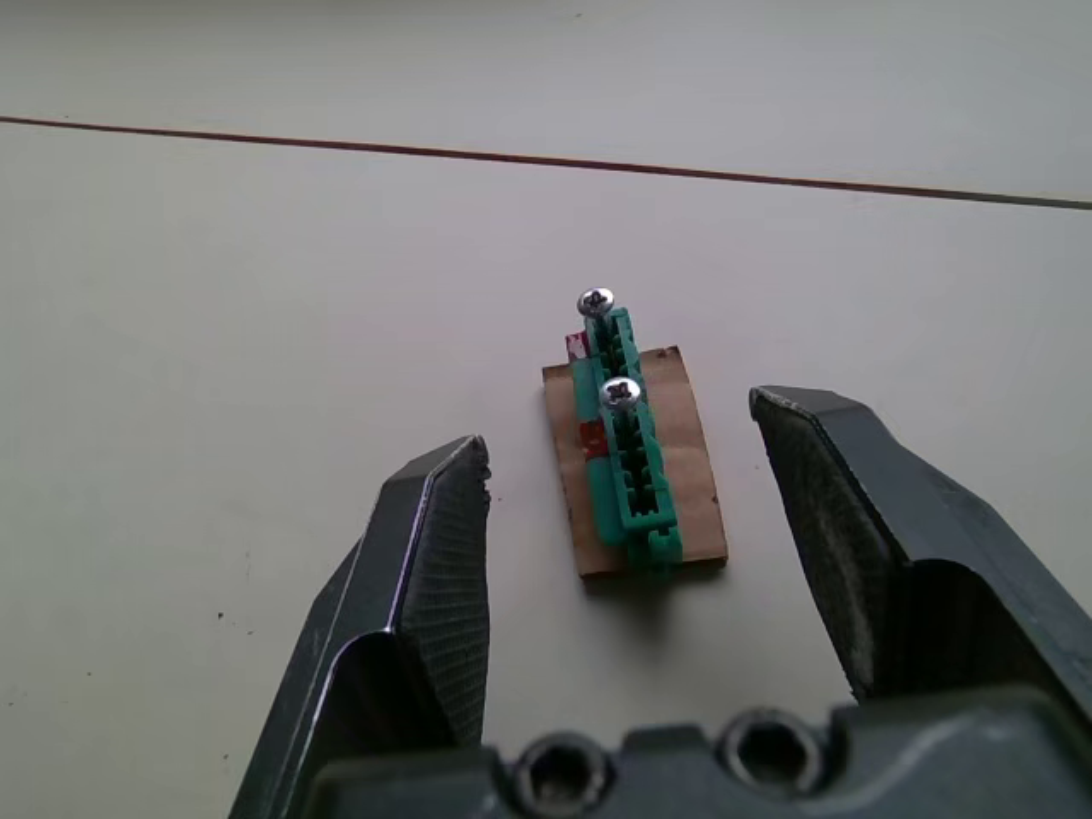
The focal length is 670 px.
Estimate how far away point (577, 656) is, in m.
0.099
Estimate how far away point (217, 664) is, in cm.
10.1
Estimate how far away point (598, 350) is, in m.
0.114
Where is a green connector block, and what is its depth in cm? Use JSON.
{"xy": [642, 507], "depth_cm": 10.1}
